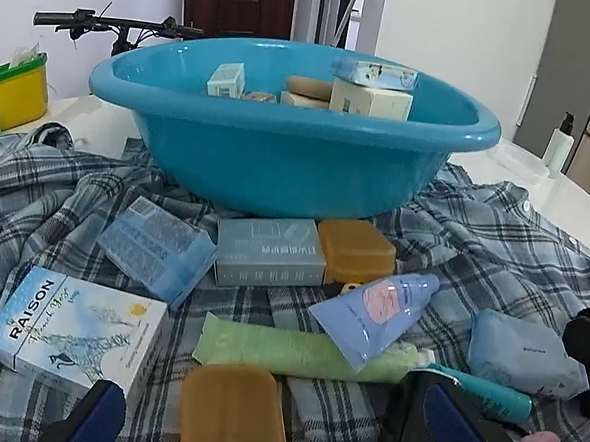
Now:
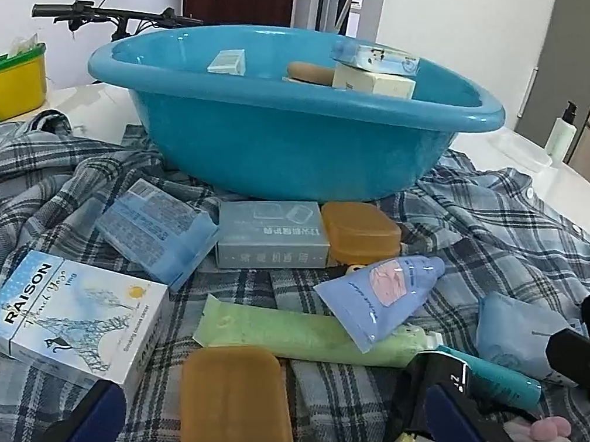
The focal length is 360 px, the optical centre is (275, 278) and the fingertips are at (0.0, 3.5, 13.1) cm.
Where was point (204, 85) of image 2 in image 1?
[203, 107]
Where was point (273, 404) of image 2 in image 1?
[269, 419]
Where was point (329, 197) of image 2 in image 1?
[326, 214]
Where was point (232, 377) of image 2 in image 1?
[230, 393]
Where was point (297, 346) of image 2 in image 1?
[293, 363]
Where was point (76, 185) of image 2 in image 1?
[78, 202]
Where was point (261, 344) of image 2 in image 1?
[258, 361]
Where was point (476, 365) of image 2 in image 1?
[467, 382]
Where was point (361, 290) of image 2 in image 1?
[355, 310]
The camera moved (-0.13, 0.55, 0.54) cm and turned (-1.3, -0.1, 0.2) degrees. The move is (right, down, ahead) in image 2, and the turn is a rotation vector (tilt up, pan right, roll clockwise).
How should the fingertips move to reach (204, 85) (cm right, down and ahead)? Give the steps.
Match in image 1: (203, 107)
Lens distortion: too large to triangulate
Depth ≈ 14.6 cm
Right of the camera ≈ -3.3 cm
Down from the camera ≈ -8.8 cm
From the fingertips = (right, down, depth) − fingertips = (-3.3, -8.8, 14.6) − (0.0, 3.5, 13.1) = (-3.3, -12.3, 1.5) cm
Is that point where the fingertips would close? no
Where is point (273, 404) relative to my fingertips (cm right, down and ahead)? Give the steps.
Match in image 1: (269, 419)
Lens distortion: small
With the camera's turn undone = (269, 419) rotated by (1.3, 0.1, -0.2) degrees = (270, 410)
Shift in y = 410 − 404 = 6 px, too small to triangulate
Depth ≈ 13.6 cm
Right of the camera ≈ -0.1 cm
Down from the camera ≈ 5.0 cm
From the fingertips = (right, down, depth) − fingertips = (-0.1, 5.0, 13.6) − (0.0, 3.5, 13.1) = (-0.1, 1.5, 0.5) cm
Is that point where the fingertips would close? maybe
